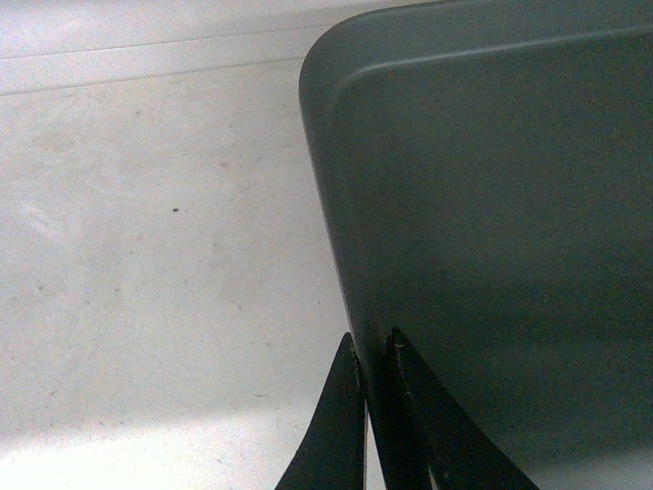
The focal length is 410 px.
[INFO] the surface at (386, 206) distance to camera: 12 cm
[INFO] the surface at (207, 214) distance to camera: 22 cm
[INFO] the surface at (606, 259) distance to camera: 11 cm
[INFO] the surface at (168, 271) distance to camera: 21 cm
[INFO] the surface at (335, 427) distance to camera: 7 cm
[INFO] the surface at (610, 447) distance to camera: 9 cm
